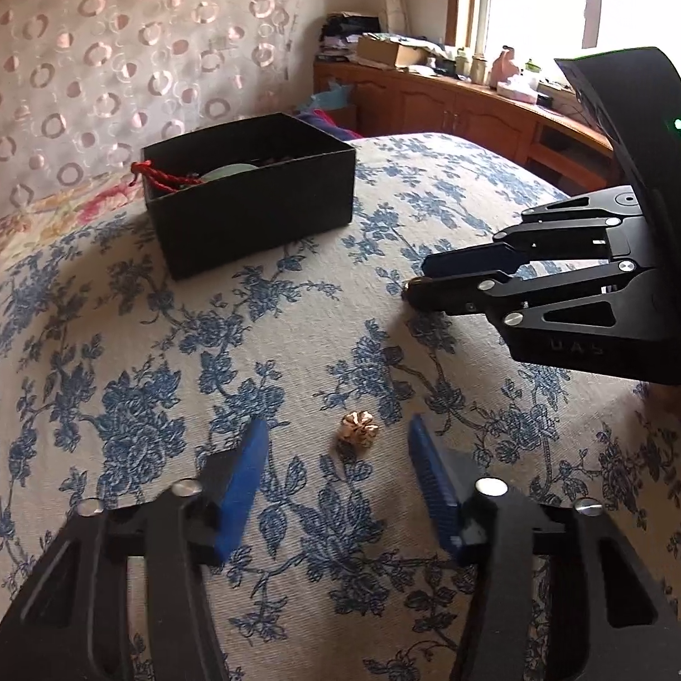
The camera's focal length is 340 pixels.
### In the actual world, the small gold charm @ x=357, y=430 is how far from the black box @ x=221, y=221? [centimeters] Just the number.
13

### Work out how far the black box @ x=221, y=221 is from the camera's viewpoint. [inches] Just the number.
7

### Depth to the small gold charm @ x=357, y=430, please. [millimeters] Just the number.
129

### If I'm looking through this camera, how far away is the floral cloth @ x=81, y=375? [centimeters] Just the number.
15

